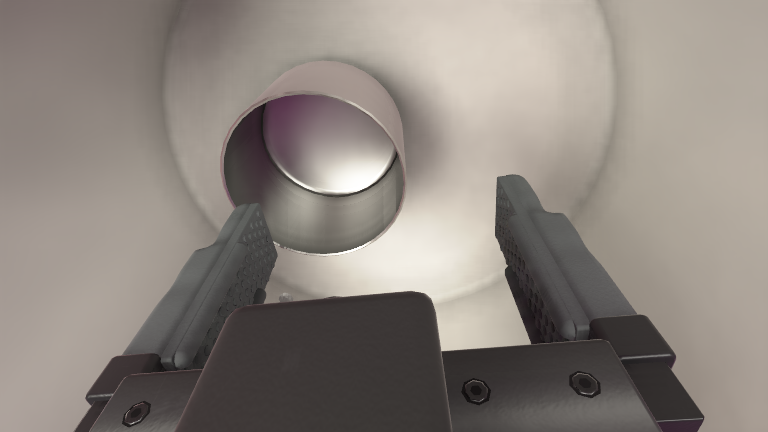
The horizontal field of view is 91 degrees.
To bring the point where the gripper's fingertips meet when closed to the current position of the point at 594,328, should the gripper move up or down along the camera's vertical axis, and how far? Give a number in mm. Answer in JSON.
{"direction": "down", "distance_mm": 23}

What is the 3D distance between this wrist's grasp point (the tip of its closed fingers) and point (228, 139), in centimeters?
9.3

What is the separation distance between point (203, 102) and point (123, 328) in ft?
0.487

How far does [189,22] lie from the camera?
8.92 inches

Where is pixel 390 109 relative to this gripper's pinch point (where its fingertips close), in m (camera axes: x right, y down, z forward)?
(0.006, -0.063, 0.064)

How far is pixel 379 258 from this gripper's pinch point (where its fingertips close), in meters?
0.175

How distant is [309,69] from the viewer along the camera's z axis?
216 mm

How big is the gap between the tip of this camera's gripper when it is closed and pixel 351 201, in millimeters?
124

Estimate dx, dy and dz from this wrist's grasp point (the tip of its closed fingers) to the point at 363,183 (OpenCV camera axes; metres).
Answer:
(-0.014, -0.025, 0.128)

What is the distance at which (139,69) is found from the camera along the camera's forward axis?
21.2 centimetres

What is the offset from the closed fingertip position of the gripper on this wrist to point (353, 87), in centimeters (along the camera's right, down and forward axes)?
(-1.4, -6.9, 4.2)

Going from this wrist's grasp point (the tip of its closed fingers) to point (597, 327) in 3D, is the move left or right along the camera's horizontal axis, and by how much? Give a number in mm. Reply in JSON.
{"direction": "right", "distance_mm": 48}

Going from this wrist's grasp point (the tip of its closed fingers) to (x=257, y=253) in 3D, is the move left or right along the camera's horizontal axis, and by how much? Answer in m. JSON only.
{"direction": "left", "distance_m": 0.047}

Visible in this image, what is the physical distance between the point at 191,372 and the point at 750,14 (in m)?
0.197

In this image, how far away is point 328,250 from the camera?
0.768 feet

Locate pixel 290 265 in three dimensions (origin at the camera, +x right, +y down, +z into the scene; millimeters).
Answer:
(-82, 43, 332)

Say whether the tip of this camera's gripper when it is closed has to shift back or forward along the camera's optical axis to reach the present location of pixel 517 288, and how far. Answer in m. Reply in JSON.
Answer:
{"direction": "back", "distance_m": 0.031}

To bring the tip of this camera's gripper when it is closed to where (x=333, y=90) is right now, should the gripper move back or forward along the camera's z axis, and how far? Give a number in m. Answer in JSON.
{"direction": "forward", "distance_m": 0.026}

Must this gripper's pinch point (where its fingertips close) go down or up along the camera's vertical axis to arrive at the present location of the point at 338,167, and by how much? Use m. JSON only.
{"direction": "up", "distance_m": 0.037}

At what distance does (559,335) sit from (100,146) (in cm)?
22.9
